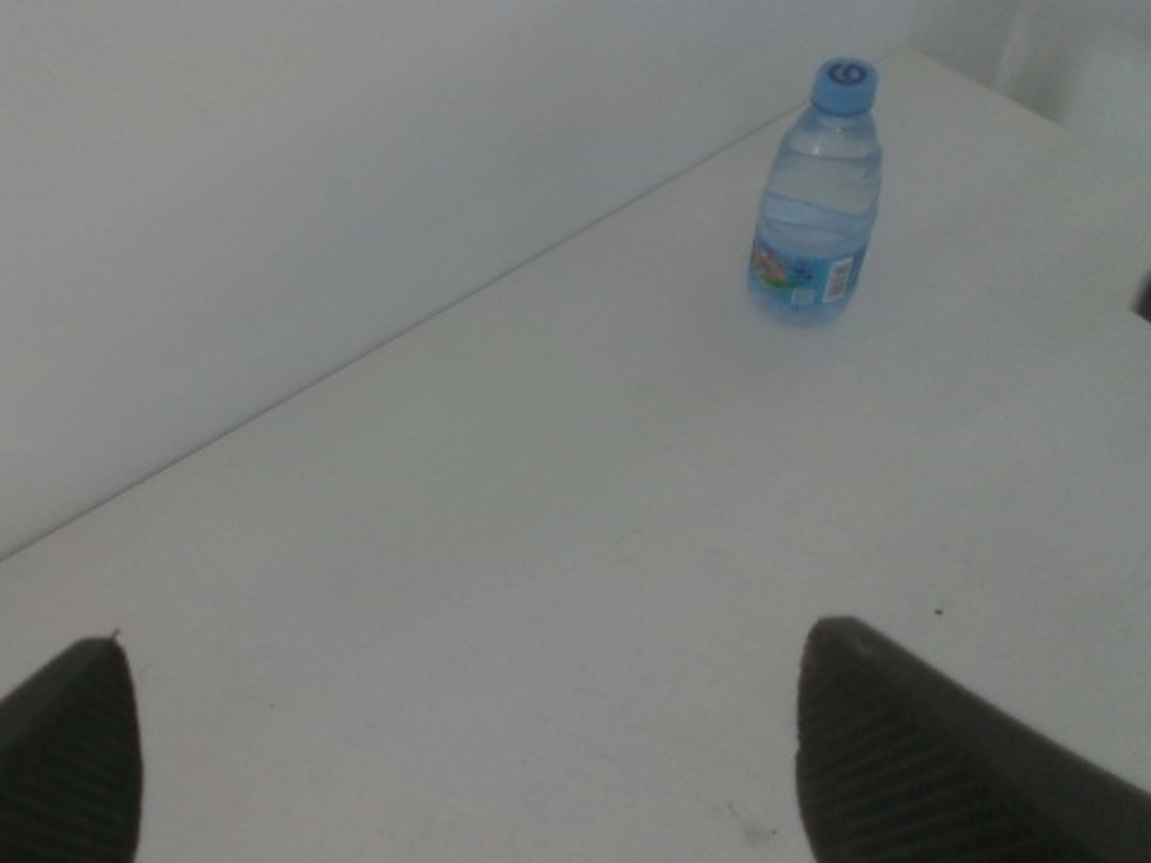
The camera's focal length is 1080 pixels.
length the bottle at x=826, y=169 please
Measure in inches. 6
